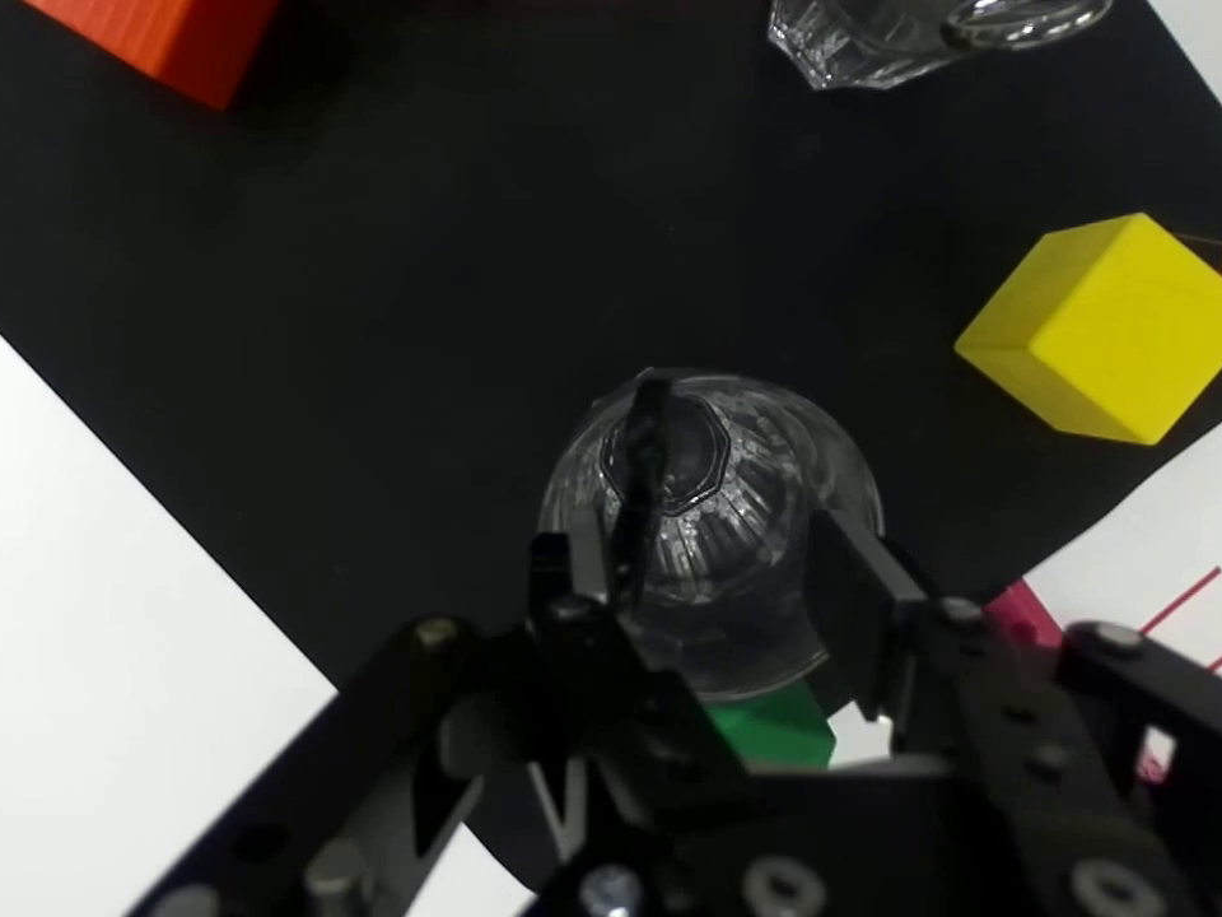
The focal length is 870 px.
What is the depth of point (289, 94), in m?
0.302
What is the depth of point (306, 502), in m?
0.330
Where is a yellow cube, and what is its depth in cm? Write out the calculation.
Position in the image: (1115, 322)
Endpoints: (1040, 416), (1180, 243)
Apparent span = sqrt((1180 - 1040)^2 + (416 - 243)^2) = 223 px
Physical span ≈ 6.5 cm
Depth = focal length * physical span / apparent span = 870 * 6.5 / 223 = 25.4 cm
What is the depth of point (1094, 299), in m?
0.251
